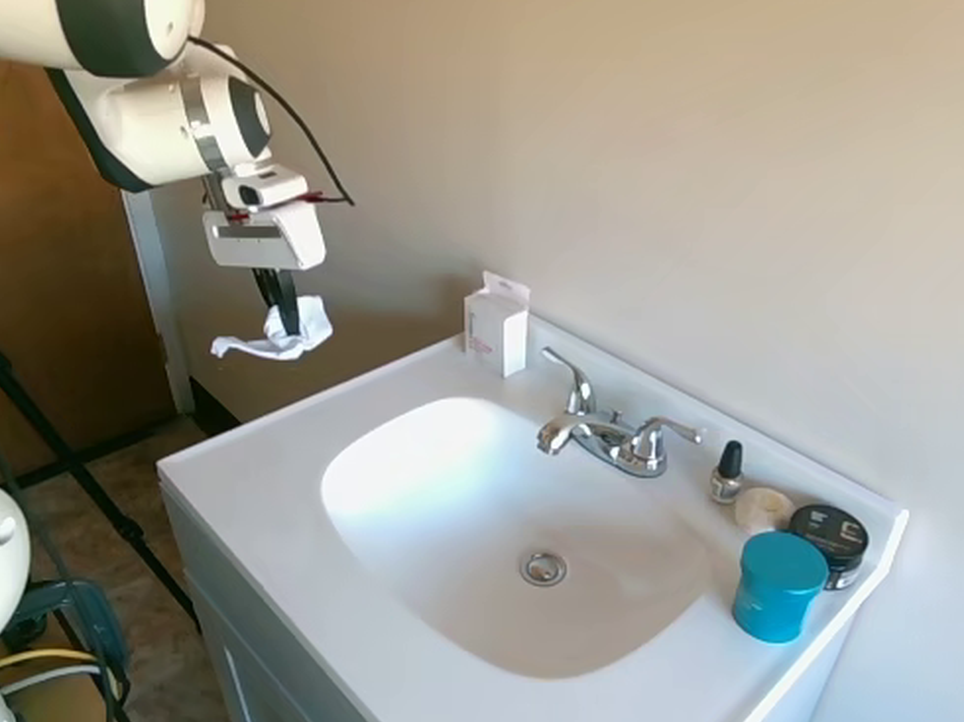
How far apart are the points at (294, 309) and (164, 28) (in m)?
0.568
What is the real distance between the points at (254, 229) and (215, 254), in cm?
11.1
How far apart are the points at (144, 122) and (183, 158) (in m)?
0.047
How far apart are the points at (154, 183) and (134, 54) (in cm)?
41.0
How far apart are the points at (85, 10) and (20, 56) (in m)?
0.066
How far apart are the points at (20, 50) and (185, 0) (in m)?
0.188
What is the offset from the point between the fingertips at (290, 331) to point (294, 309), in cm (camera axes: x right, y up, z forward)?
1.0, 2.7, -1.6
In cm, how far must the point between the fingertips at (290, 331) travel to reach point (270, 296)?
5.5
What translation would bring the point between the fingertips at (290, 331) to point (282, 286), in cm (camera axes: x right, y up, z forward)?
0.3, 5.4, -4.3
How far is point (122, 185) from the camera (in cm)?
79.4
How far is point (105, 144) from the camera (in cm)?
74.3
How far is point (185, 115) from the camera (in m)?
0.771
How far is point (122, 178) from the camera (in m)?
0.786
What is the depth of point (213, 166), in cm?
80.7
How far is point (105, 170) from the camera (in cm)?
77.2
